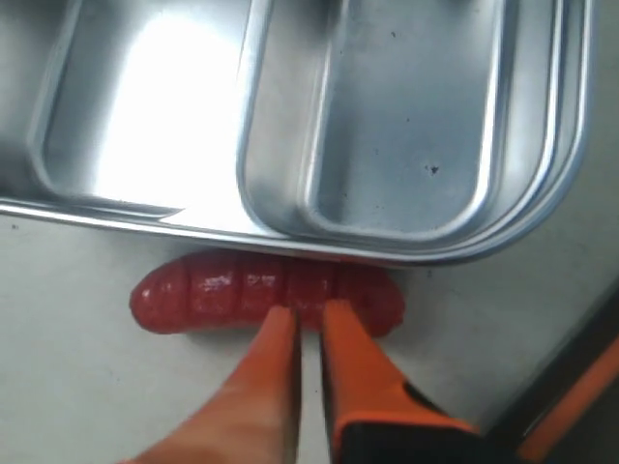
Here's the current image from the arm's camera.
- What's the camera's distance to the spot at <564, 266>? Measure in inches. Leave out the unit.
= 6.2
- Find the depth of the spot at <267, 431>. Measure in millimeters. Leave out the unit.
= 67
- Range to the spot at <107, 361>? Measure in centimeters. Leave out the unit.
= 18.6
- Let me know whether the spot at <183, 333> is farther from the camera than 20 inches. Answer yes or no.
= no
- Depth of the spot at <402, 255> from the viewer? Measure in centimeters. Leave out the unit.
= 11.1
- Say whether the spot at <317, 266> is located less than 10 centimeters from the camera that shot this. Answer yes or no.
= no
